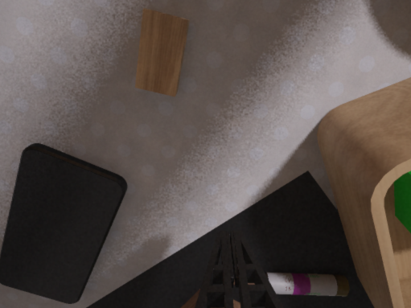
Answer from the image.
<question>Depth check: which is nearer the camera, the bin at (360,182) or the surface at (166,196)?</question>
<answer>The bin at (360,182), by the look of it.</answer>
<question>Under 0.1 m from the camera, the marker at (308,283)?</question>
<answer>no</answer>
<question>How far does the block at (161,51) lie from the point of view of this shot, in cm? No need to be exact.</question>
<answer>That's 16 cm.</answer>
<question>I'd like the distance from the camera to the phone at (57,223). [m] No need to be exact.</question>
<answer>It's about 0.22 m away.</answer>
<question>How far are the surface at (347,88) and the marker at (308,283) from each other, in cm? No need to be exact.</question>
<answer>It's about 16 cm.</answer>
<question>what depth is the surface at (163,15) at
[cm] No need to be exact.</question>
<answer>Roughly 15 cm from the viewpoint.</answer>
